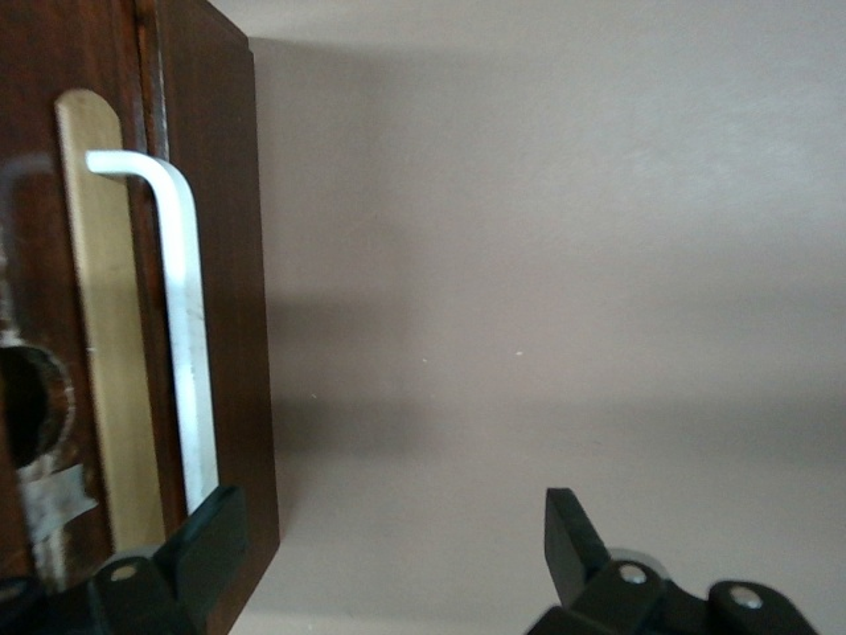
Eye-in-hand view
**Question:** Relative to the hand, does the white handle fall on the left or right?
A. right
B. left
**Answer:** B.

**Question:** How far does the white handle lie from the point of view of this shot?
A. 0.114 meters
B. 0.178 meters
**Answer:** B.

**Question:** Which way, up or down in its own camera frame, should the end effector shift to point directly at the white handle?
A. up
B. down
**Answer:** A.

